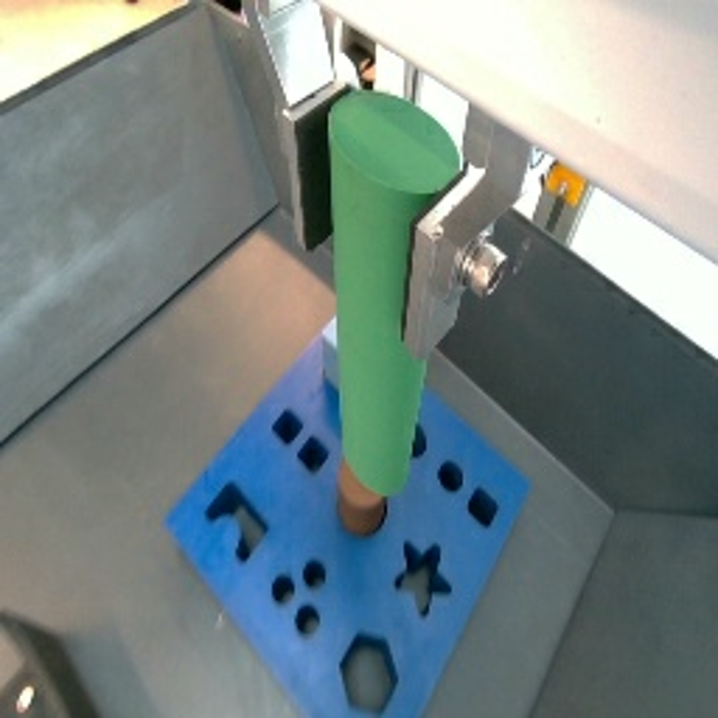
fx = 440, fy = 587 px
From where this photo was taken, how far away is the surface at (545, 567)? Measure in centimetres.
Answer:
Around 40.9 centimetres
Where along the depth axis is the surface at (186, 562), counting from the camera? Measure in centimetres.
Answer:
Around 40.3 centimetres
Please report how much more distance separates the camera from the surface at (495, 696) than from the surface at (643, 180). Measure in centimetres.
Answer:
Around 29.7 centimetres
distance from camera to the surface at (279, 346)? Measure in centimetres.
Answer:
Around 50.9 centimetres
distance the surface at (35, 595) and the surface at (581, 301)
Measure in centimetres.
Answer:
Around 52.4 centimetres
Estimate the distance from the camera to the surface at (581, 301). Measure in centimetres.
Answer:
Around 38.3 centimetres
